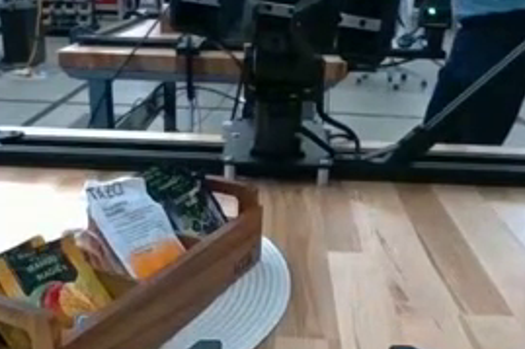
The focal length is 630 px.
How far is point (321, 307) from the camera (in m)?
0.47
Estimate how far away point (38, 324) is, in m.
0.32
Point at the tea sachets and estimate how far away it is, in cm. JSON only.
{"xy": [137, 221], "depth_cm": 42.3}
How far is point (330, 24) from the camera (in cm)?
53.6
